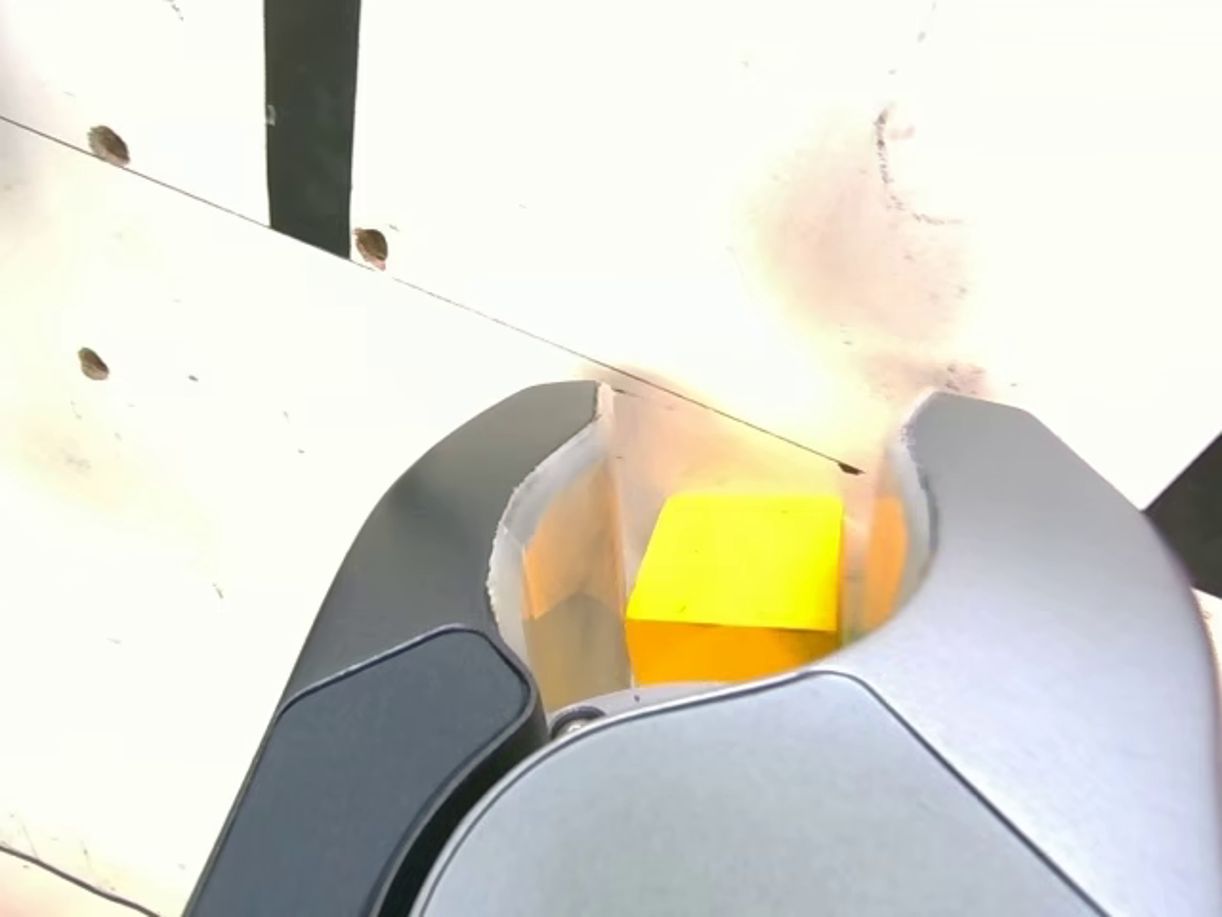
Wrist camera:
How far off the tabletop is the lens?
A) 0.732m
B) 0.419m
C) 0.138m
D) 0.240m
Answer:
C
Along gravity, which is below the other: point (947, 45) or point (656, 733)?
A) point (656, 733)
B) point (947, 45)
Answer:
B
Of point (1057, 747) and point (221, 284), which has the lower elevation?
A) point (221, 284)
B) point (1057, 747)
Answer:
A
